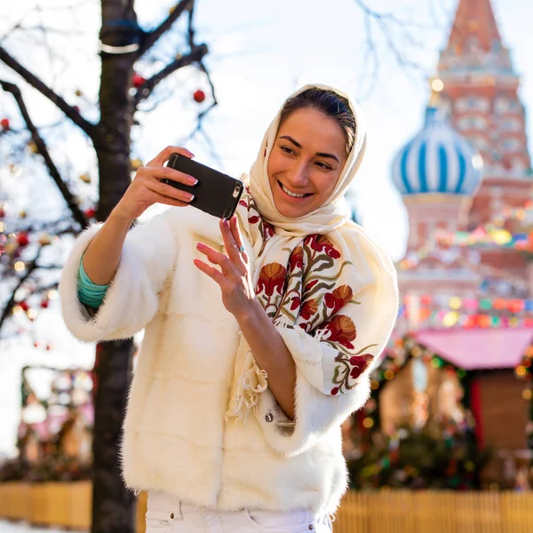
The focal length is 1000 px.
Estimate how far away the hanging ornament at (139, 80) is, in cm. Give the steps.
Edge pixels: (132, 75), (144, 84)
Physical span ≈ 7.9 cm
Apparent span = √((144 − 132)² + (84 − 75)²) = 15 px
Distance = focal length × physical span ÷ apparent span = 1000 × 7.9 ÷ 15 = 526.7 cm
